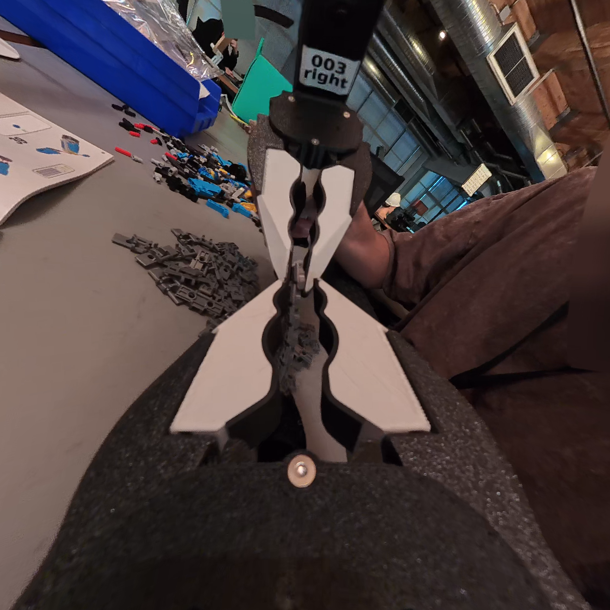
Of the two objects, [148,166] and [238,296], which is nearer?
[238,296]

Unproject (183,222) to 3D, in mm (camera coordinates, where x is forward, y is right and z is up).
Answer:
(294, -140, 94)

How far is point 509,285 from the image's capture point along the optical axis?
0.325 m

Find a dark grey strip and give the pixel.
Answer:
(295, 297)

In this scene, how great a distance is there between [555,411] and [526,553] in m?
0.312

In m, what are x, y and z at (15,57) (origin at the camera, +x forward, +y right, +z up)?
(0.301, -0.341, 0.290)

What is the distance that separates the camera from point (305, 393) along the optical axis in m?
0.228

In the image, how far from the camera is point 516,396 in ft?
0.967

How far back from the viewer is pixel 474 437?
0.202ft

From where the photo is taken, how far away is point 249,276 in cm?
28.0

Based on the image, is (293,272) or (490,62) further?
(490,62)

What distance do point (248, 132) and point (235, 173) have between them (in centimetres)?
78.7

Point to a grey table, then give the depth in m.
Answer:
(82,330), 0.148 m

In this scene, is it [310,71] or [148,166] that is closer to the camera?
[310,71]

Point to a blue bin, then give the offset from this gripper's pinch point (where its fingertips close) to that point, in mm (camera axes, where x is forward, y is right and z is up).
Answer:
(115, 59), offset (239, -290, 361)

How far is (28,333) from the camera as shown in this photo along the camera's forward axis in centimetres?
13.1

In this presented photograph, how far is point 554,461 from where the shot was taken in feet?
0.812

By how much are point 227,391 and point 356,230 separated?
1.184 ft

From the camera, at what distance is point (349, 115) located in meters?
0.200

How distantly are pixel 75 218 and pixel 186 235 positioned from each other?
9.0 centimetres
